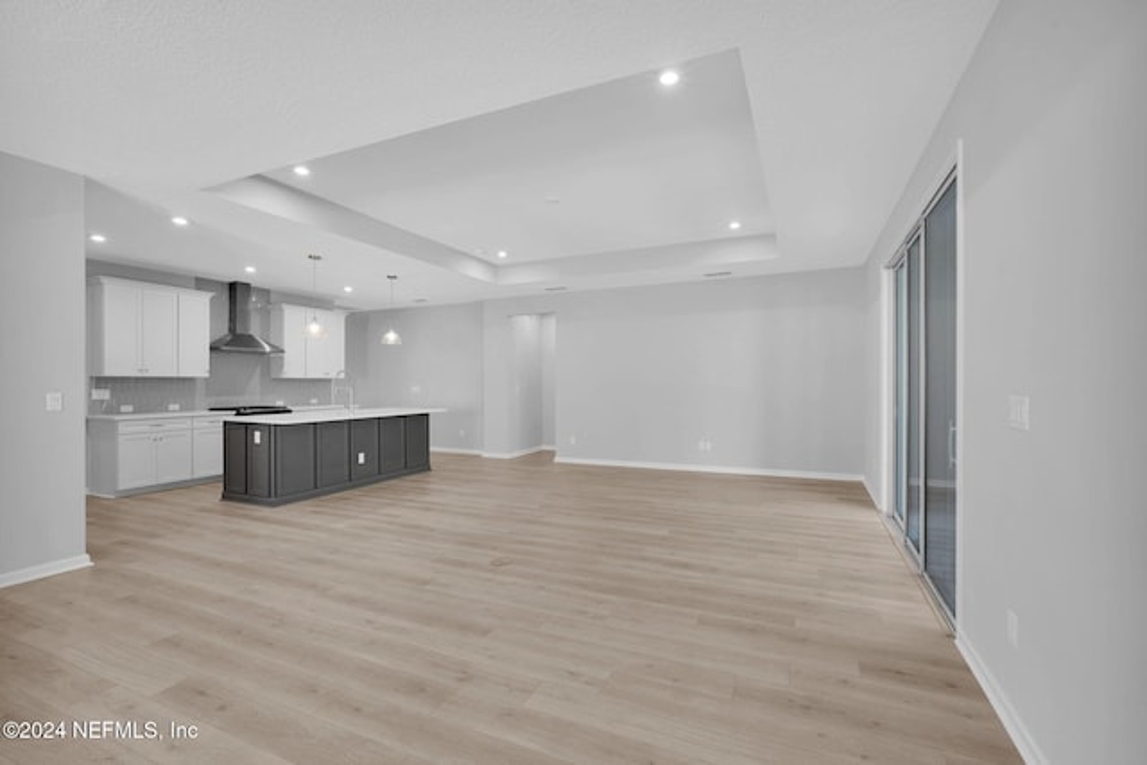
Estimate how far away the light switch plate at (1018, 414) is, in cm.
180.9
